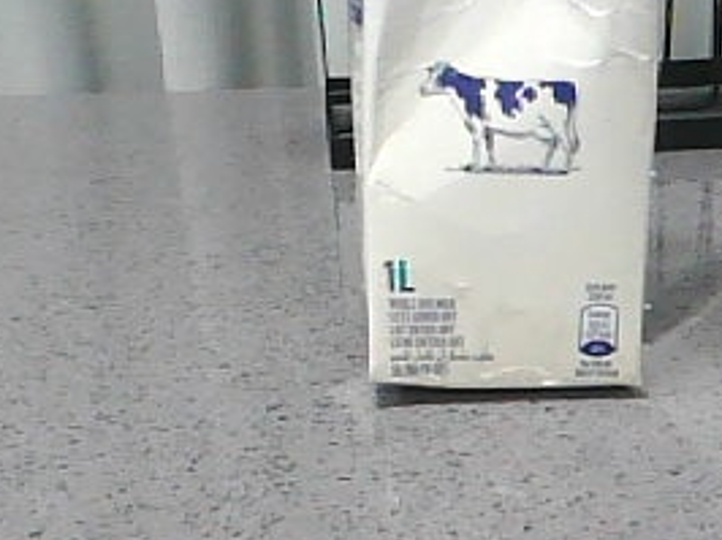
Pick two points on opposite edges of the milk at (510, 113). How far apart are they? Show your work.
Actual size ≈ 7.3 cm
Opposite edges: (356, 113), (655, 113)
Size in the image = 655 − 356 = 299 px
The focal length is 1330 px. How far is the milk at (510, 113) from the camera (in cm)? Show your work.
Distance from the camera = focal length × actual size / size in the image = 1330 × 7.3 / 299 = 32.5 cm
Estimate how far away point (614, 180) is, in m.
0.334
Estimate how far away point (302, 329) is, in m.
0.420
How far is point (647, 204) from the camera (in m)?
0.338
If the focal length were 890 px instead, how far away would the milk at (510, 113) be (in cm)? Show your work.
Distance from the camera = focal length × actual size / size in the image = 890 × 7.3 / 299 = 21.7 cm
